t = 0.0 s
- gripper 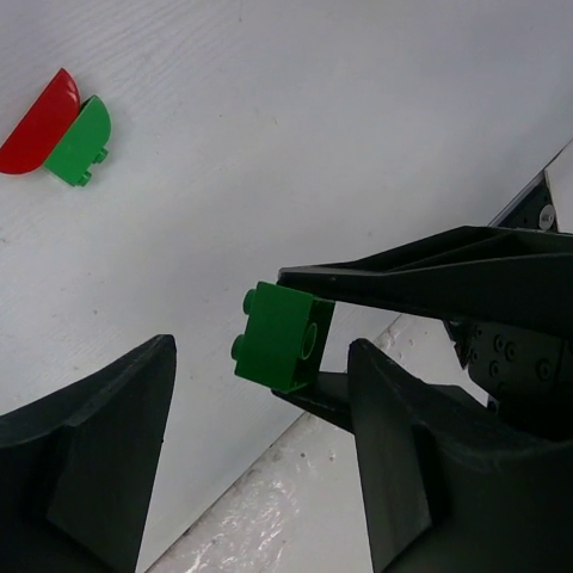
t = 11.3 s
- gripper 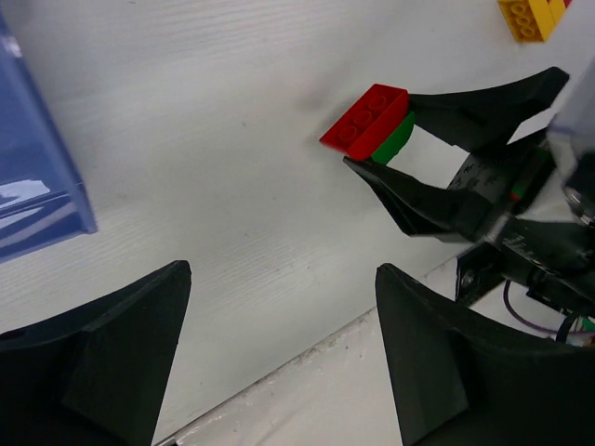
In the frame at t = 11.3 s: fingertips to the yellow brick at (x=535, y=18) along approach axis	303 mm.
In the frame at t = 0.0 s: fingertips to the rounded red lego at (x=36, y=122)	177 mm.
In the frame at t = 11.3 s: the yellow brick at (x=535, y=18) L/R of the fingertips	Right.
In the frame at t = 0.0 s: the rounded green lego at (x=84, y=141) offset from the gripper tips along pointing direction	138 mm.
